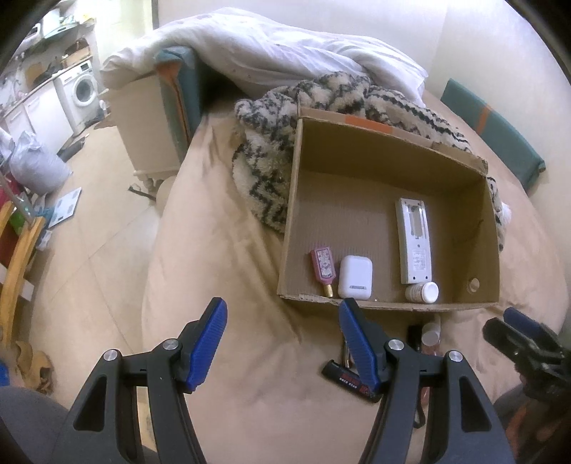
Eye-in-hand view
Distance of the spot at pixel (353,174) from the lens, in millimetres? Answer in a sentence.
Judging by eye, the spot at pixel (353,174) is 297 mm from the camera.
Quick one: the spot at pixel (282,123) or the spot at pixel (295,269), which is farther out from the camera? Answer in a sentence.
Depth comparison of the spot at pixel (295,269) and the spot at pixel (282,123): the farther is the spot at pixel (282,123).
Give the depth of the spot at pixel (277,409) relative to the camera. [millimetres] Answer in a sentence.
Along the camera's viewing axis, the spot at pixel (277,409) is 182 mm out.
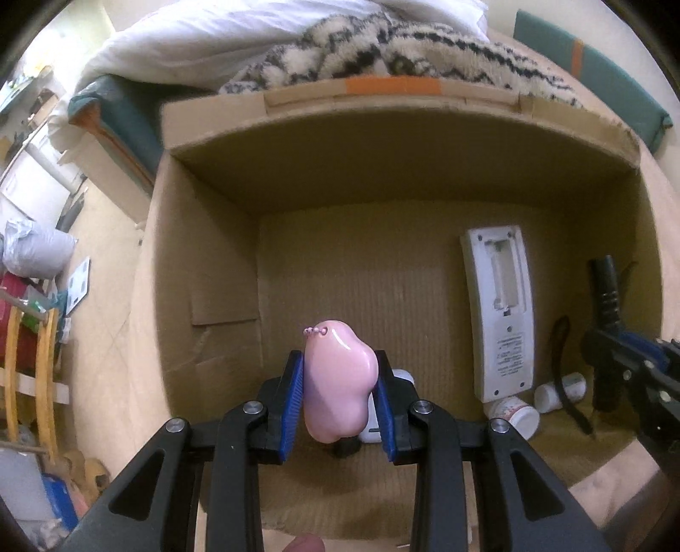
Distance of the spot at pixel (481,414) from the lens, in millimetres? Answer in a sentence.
Judging by eye, the spot at pixel (481,414) is 162 mm from the camera.
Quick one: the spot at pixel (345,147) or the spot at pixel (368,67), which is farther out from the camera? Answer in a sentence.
Depth comparison of the spot at pixel (368,67) and the spot at pixel (345,147): the farther is the spot at pixel (368,67).
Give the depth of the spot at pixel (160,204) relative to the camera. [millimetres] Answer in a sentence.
Along the camera's viewing axis, the spot at pixel (160,204) is 90 mm out.
